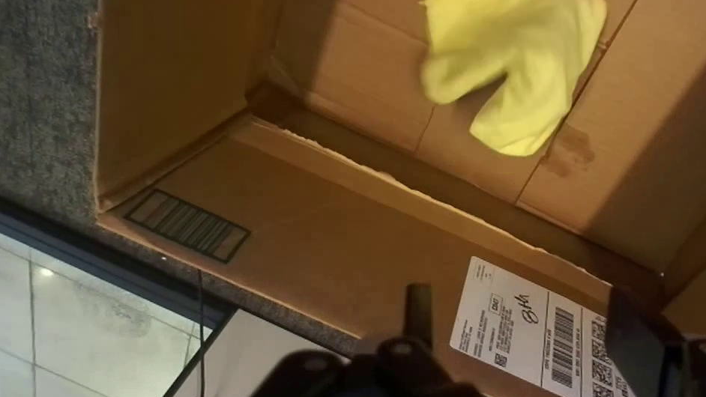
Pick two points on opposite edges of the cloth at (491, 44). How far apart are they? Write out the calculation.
Physical size: about 14.4 cm
Edge pixels: (426, 18), (577, 80)
Size in pixels = sqrt((577 - 426)^2 + (80 - 18)^2) = 163 px
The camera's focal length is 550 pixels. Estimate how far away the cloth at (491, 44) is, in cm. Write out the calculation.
Depth = focal length * physical size / size in pixels = 550 * 14.4 / 163 = 48.6 cm
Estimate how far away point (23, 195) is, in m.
1.756
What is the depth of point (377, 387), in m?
0.117
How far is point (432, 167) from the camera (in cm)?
58.1
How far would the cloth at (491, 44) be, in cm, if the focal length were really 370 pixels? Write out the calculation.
Depth = focal length * physical size / size in pixels = 370 * 14.4 / 163 = 32.7 cm
